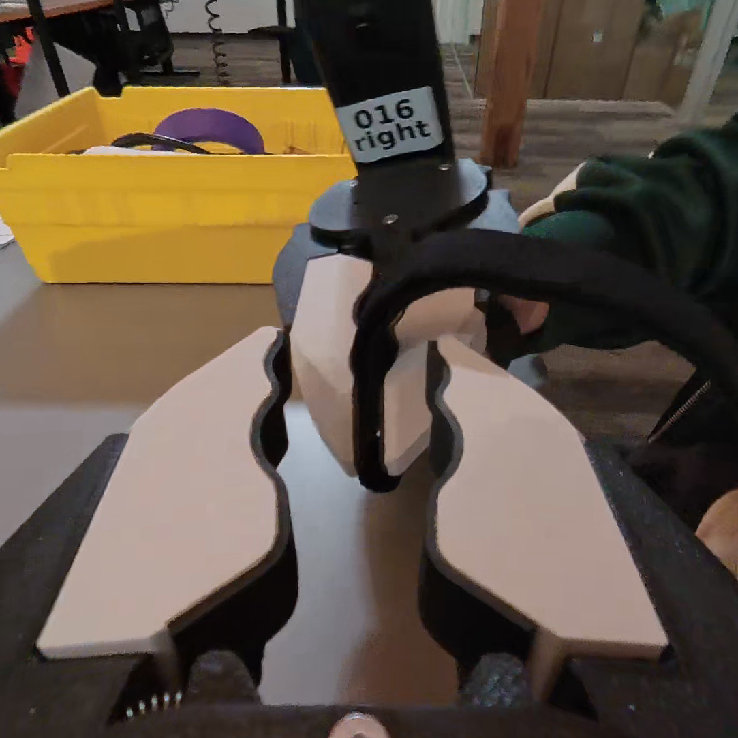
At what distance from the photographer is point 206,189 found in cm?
37.5

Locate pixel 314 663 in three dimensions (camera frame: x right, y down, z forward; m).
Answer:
(-0.021, 0.110, 0.204)

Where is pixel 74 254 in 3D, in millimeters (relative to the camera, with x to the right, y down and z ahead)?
(-221, -86, 413)

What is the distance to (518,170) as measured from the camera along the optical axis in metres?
2.93

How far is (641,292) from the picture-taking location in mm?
117

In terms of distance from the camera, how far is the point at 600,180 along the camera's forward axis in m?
0.32

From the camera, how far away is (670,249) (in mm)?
307

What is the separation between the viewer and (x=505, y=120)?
2.75m

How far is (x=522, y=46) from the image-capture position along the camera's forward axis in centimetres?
253.8

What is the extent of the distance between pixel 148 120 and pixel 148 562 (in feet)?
1.86

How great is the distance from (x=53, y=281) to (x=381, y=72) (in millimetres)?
341

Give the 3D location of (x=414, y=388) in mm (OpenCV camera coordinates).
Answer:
(12, 5, 150)

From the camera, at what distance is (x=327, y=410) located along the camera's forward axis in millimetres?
157

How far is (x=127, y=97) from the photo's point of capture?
525 millimetres
